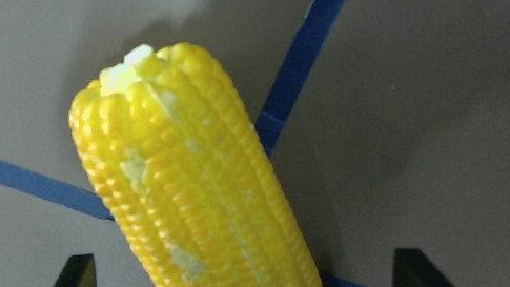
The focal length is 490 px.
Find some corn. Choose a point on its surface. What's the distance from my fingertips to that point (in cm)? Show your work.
Where the fingertips would meet: at (240, 263), depth ≈ 16.0 cm
Corn: at (200, 202), depth ≈ 13.3 cm
Ahead = object depth - fingertip depth = 13.3 - 16.0 = -2.7 cm
Right of the fingertips ≈ -1.3 cm
Down from the fingertips ≈ -2.6 cm
Straight-line distance = √(ahead² + right² + down²) = √((-2.7)² + (-1.3)² + (-2.6)²) = 4.0 cm
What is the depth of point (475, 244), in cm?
18.9
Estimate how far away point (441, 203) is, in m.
0.184
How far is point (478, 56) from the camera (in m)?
0.166
